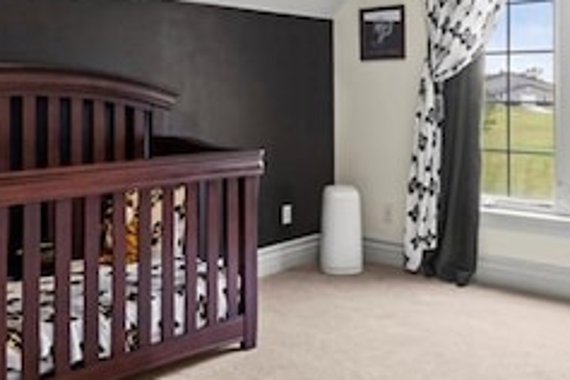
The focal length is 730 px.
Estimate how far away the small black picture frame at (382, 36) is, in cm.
441.0
